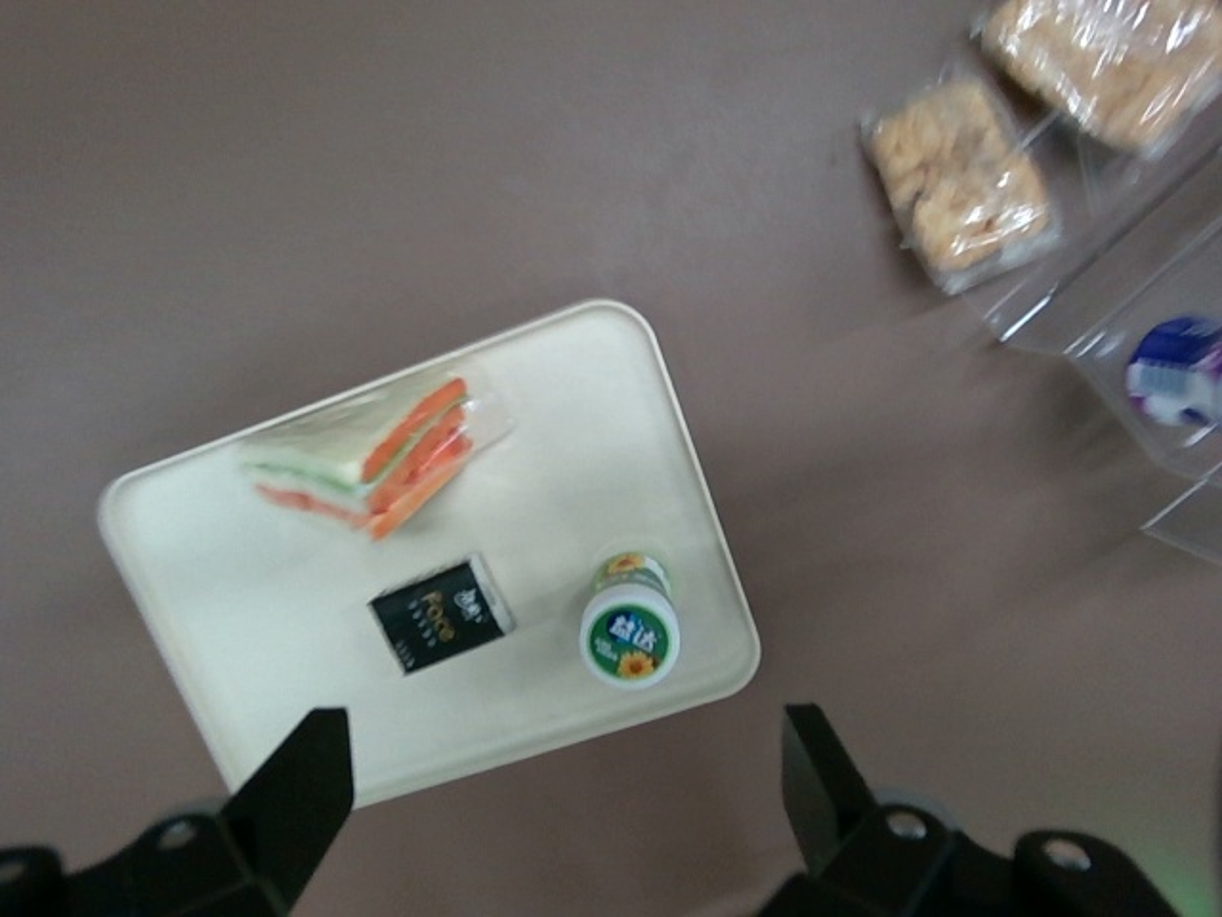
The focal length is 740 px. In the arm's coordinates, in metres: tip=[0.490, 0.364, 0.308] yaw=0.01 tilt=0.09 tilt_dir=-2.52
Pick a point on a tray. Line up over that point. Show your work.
Tray: at (252, 591)
Going straight down, the gripper lands at: (641, 456)
Offset right in the picture: about -0.262 m
Offset up in the picture: about -0.089 m
Picture right, in the arm's axes = (cos(yaw), sin(yaw)) = (cos(0.01), sin(0.01)) = (1.000, 0.010)
Picture up, in the arm's axes = (-sin(yaw), cos(yaw)) = (-0.010, 1.000)
Move = offset right * picture right + offset up * picture up = -0.262 * (1.000, 0.010) + (-0.089) * (-0.010, 1.000) = (-0.261, -0.092) m
New position = tip + move = (0.490, 0.364) + (-0.261, -0.092) = (0.229, 0.272) m
Distance to move = sqrt((-0.261)^2 + (-0.092)^2) = 0.277 m
Lined up to begin with (within 0.02 m)? 0.277 >= 0.02, so no
